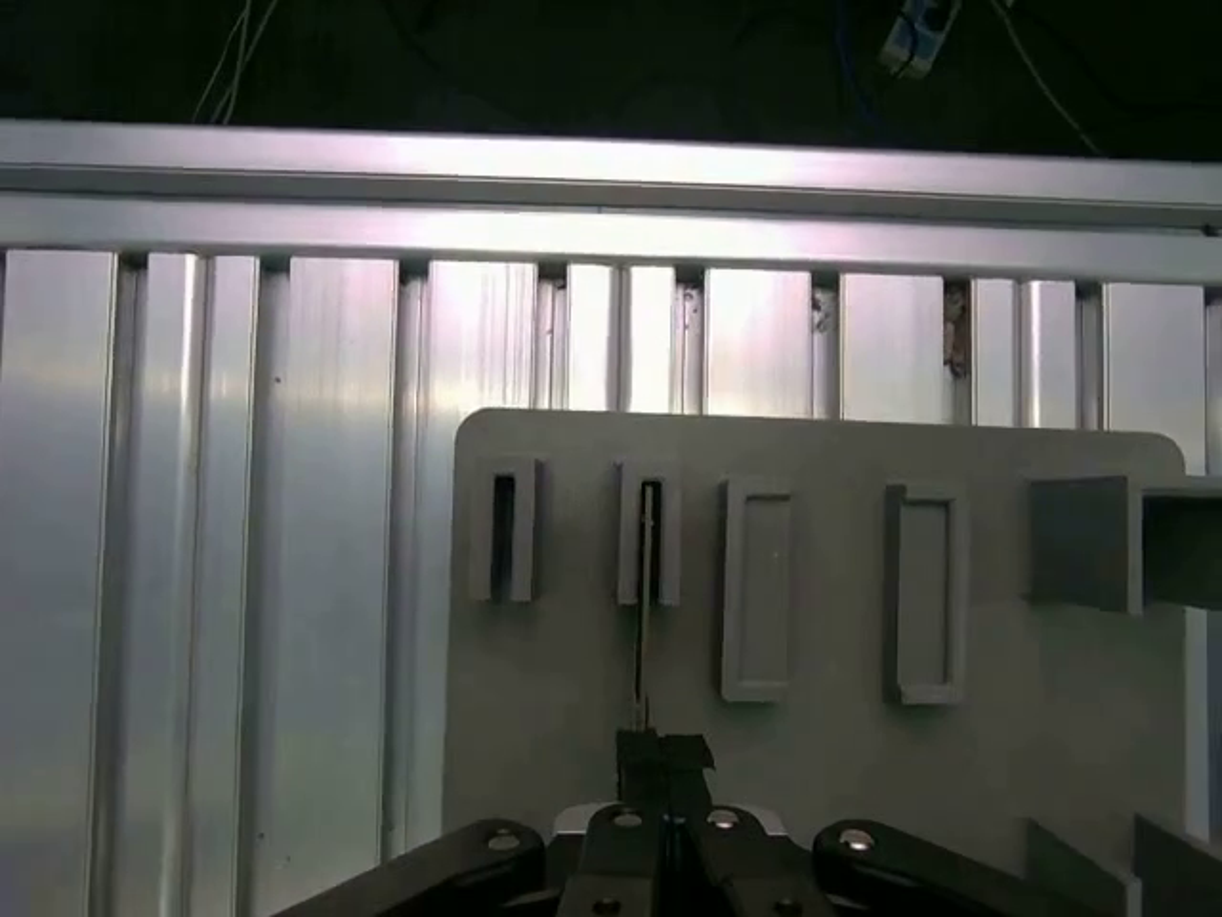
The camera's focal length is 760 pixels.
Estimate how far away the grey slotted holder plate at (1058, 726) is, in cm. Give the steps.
Physical span ≈ 20.5 cm
Edge pixels: (451, 627), (1180, 655)
Span in the image = √((1180 - 451)² + (655 - 627)²) = 730 px
Distance from the camera = focal length · physical span / span in the image = 760 · 20.5 / 730 = 21.3 cm
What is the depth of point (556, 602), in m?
0.207
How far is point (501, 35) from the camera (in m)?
1.060
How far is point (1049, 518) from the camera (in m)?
0.201
